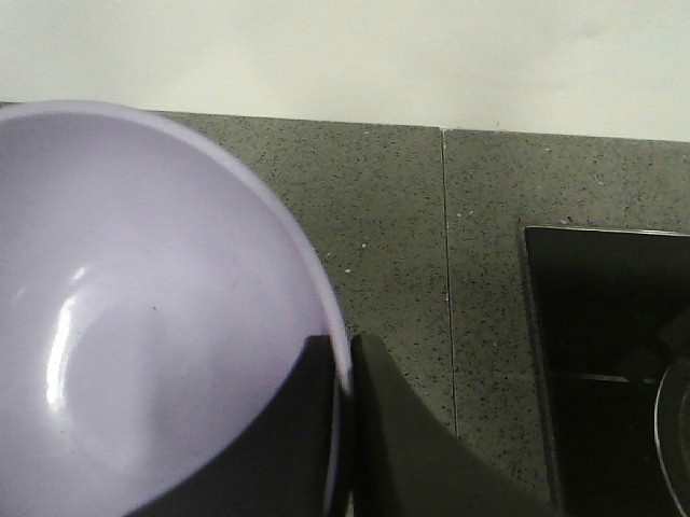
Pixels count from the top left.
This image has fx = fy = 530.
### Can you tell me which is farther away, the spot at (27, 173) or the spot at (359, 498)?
the spot at (27, 173)

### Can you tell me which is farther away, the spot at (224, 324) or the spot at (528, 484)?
the spot at (528, 484)

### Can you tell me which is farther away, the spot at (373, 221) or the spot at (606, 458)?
the spot at (373, 221)

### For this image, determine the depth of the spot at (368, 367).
approximately 10.0 centimeters

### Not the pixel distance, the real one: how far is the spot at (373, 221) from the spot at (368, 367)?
approximately 31.9 centimeters

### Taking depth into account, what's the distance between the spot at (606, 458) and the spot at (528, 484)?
approximately 4.8 centimeters

